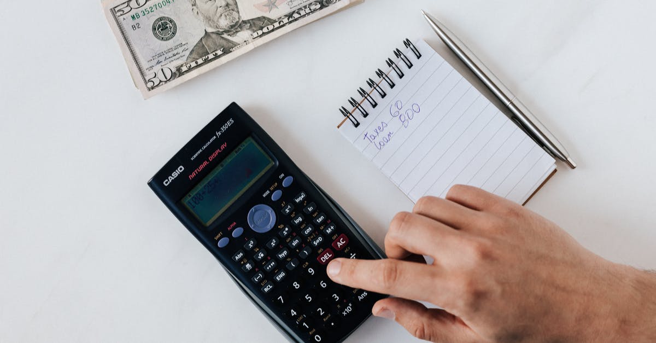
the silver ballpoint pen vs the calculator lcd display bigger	the silver ballpoint pen
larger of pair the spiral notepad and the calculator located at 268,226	the calculator
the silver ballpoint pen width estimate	0.3 in
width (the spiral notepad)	3.4 in
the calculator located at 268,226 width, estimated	3.1 in
